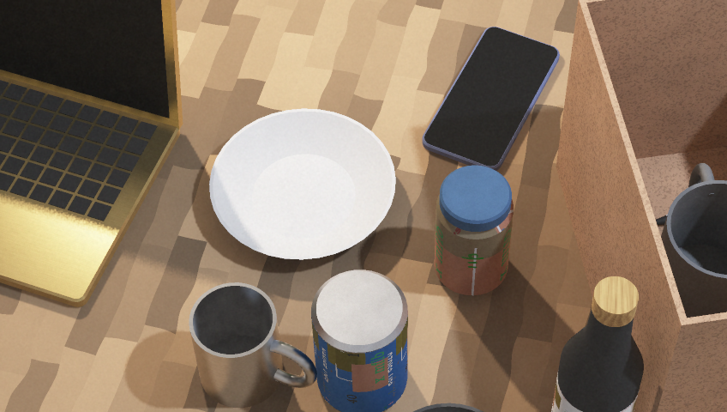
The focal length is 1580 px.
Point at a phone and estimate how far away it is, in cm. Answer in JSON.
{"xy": [491, 99], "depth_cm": 144.5}
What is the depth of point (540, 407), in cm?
127.0
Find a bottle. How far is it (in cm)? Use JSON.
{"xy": [603, 355], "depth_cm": 109.5}
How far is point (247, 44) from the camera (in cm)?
150.0
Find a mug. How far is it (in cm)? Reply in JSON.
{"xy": [699, 243], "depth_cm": 126.4}
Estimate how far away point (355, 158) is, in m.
1.41
